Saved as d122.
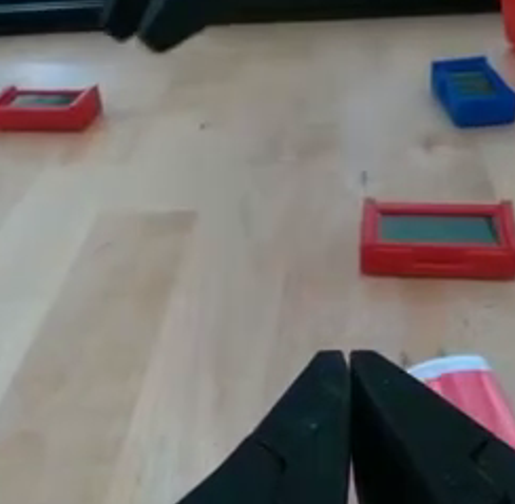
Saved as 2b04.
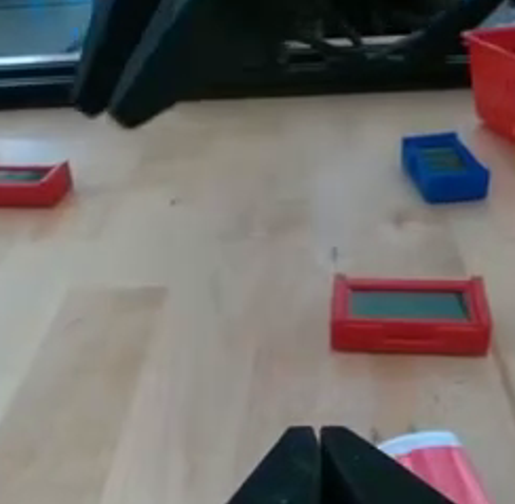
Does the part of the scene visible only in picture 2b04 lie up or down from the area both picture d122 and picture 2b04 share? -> up
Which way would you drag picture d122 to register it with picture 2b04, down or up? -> down
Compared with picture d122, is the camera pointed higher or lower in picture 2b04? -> higher
